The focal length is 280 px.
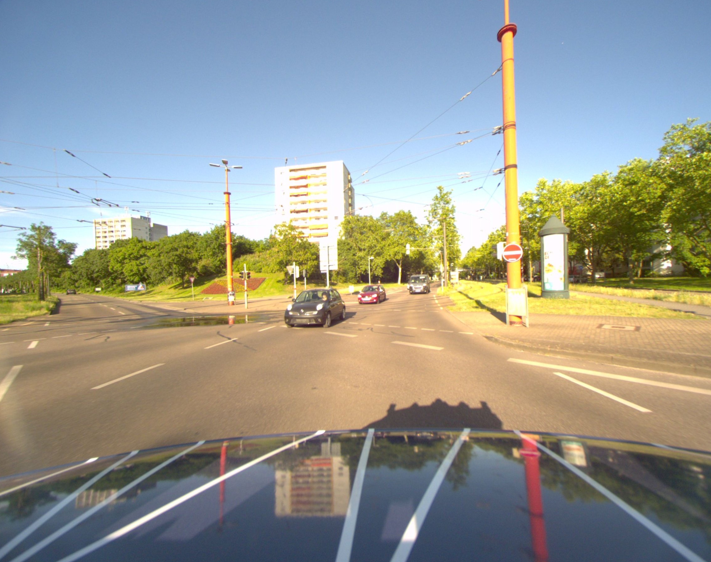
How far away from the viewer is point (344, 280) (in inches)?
2519

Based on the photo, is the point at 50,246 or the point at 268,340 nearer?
the point at 268,340

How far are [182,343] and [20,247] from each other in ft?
101

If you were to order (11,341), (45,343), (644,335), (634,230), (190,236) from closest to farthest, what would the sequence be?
(644,335) < (45,343) < (11,341) < (634,230) < (190,236)

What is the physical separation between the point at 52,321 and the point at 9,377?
1579cm

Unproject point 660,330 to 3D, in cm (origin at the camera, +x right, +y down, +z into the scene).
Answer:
(877, 142, 758)

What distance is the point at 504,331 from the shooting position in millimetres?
8917

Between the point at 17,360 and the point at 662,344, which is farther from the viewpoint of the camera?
the point at 17,360

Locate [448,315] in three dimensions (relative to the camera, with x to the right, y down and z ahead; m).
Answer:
(4.50, 1.65, 13.33)

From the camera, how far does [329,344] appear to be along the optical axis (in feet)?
26.9

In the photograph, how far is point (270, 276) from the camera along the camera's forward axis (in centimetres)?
5457

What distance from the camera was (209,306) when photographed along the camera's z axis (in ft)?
83.7

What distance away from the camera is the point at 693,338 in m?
6.53

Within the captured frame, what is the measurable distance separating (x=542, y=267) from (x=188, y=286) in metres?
54.5

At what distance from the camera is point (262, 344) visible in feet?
28.3

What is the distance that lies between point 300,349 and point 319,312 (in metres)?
2.84

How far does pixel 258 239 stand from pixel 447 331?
60.4 m

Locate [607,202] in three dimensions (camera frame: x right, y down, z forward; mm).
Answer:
(26252, -8151, 28120)

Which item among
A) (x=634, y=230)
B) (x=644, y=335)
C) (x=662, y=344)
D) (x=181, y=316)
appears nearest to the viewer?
(x=662, y=344)

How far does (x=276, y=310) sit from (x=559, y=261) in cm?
1905

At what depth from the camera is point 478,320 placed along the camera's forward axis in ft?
37.1

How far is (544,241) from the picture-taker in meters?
17.1
